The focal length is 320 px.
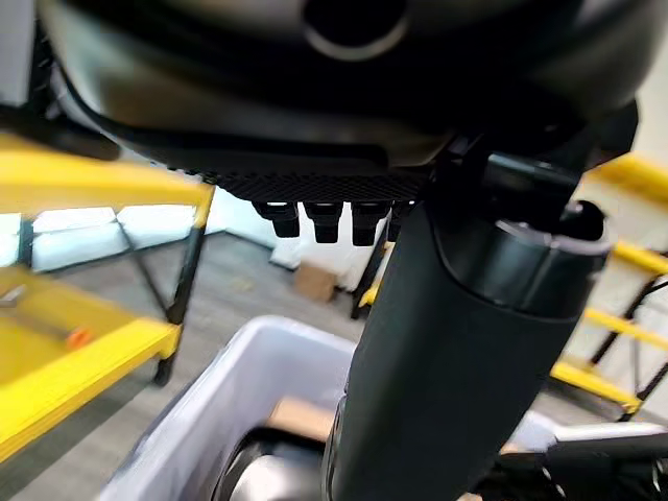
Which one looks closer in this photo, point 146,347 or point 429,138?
point 429,138

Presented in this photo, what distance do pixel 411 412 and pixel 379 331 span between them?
2.1 cm

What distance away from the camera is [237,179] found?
7.2 cm

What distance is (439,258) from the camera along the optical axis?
63mm

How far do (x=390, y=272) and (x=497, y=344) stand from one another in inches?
1.15

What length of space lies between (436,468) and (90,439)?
90.1 cm

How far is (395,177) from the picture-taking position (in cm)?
6.7

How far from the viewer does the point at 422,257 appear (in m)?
0.067

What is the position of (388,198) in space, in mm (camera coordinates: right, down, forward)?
(11, -17, 81)

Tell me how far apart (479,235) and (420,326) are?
23 millimetres

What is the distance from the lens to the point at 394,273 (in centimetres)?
7.8

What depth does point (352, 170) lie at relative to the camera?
6.2 cm

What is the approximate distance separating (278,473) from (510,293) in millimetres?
336

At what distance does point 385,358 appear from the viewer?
0.078 meters

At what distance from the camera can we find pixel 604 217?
0.061m

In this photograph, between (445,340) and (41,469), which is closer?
(445,340)

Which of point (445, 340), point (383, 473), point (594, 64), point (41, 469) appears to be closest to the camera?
point (594, 64)

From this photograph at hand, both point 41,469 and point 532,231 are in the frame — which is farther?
point 41,469

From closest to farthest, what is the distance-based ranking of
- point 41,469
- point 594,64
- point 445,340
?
point 594,64 → point 445,340 → point 41,469

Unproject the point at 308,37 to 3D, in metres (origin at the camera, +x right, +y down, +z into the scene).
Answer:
(-0.005, -0.031, 0.043)

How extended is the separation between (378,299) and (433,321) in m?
0.024

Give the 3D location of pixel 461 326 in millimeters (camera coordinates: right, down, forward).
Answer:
(23, 13, 63)

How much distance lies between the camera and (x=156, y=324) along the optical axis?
2.691ft
